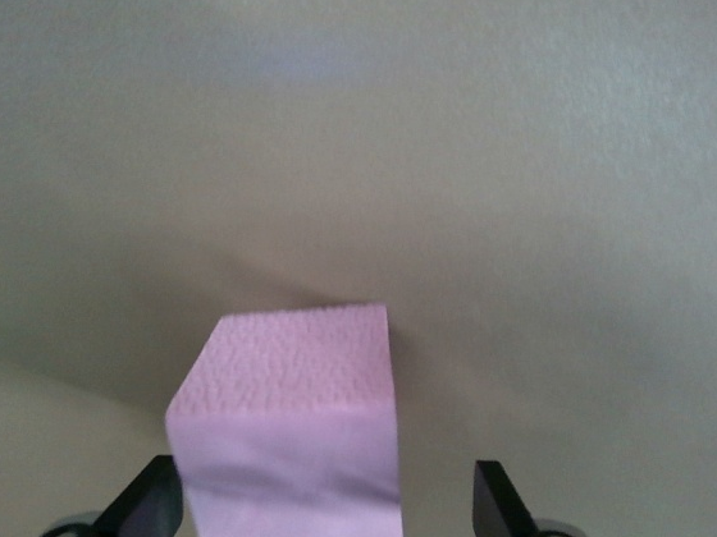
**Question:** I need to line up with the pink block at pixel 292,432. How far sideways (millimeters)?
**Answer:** left 7

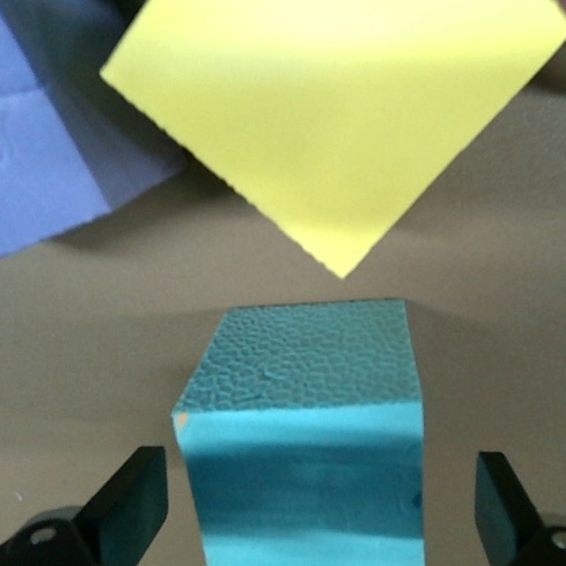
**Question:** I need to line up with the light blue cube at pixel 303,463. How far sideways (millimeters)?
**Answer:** left 2

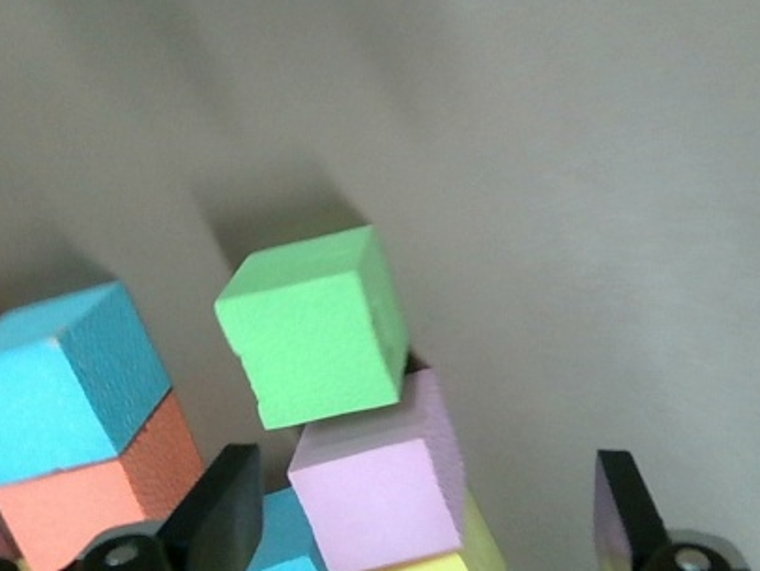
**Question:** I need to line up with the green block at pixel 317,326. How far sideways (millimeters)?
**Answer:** left 50

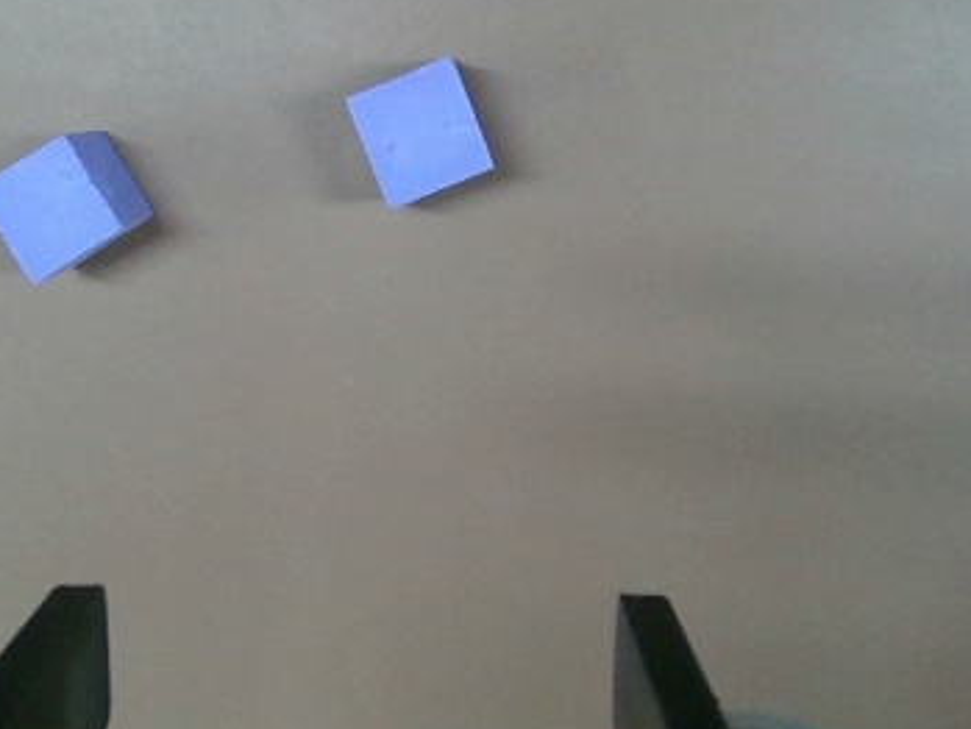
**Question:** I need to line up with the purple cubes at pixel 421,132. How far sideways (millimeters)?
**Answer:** right 6

